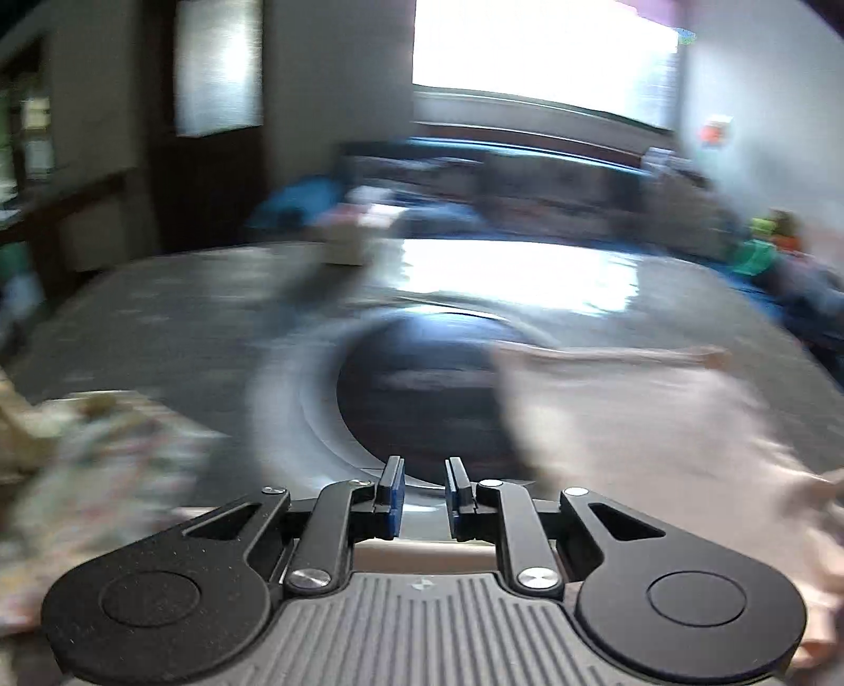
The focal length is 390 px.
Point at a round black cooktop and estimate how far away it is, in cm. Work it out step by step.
Position in the image: (417, 382)
Opposite edges: (337, 397), (494, 397)
Size in the image = 494 - 337 = 157 px
Real size ≈ 13.0 cm
Distance = focal length × real size / size in the image = 390 × 13.0 / 157 = 32.3 cm
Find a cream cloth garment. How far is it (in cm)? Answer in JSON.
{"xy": [658, 432], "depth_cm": 28.1}
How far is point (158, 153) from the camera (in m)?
1.69
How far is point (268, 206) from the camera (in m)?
1.22
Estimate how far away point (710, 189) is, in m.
2.01
